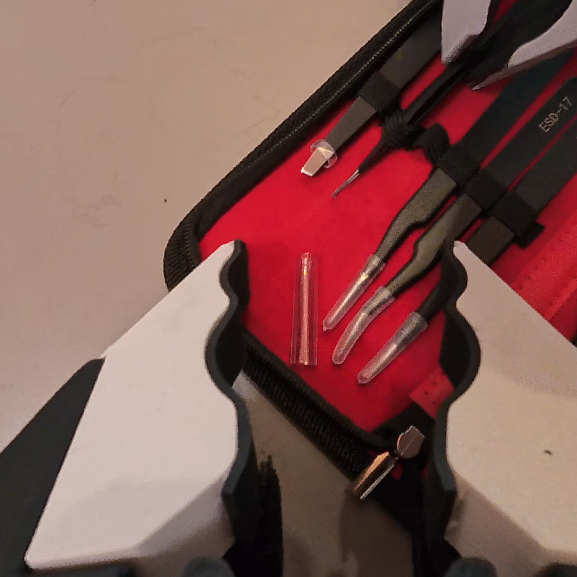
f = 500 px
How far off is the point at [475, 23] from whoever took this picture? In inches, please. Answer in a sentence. The point at [475, 23] is at a depth of 5.2 in.
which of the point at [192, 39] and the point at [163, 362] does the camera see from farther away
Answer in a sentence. Of the point at [192, 39] and the point at [163, 362], the more distant from the viewpoint is the point at [192, 39].
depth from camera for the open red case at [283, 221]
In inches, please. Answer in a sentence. By my estimate, the open red case at [283, 221] is 6.1 in from the camera.
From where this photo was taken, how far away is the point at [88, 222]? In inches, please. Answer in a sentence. Seen from the camera, the point at [88, 222] lies at a depth of 6.4 in.
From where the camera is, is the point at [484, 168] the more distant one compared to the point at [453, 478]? Yes.
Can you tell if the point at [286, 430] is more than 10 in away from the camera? No.
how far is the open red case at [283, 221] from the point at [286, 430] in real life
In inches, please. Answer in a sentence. The open red case at [283, 221] lies at a distance from the point at [286, 430] of about 2.5 in.
